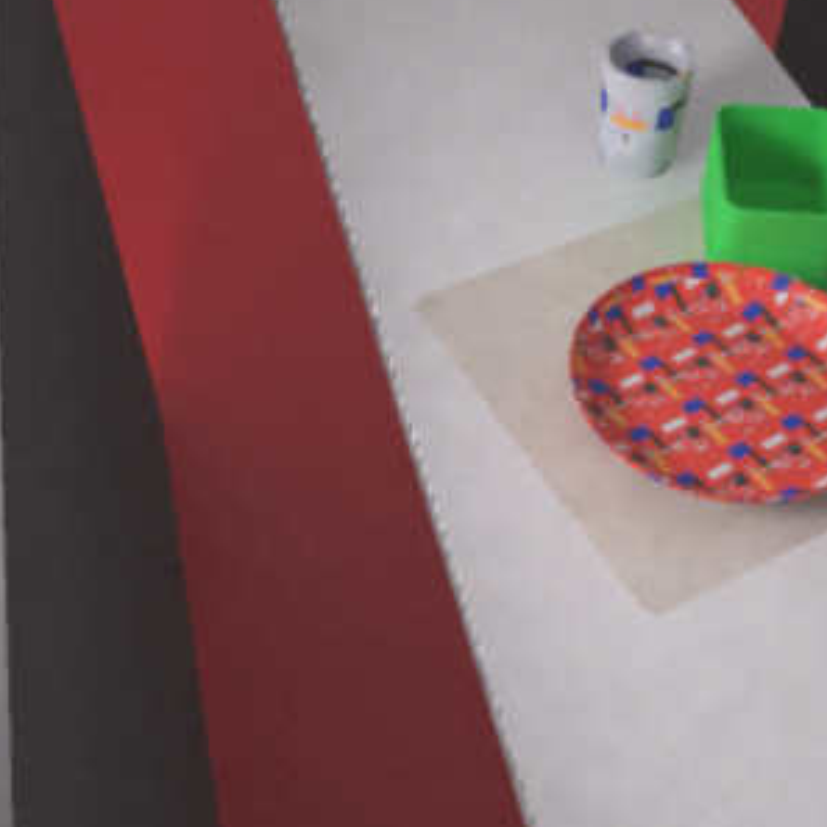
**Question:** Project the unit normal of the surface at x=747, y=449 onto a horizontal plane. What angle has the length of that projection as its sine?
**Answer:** 0 degrees

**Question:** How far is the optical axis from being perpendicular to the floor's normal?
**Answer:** 49 degrees

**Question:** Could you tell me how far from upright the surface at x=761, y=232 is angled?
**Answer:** 0 degrees

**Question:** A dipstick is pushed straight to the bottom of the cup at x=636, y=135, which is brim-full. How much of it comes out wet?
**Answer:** 10.5cm

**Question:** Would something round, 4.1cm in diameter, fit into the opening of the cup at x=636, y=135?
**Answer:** yes

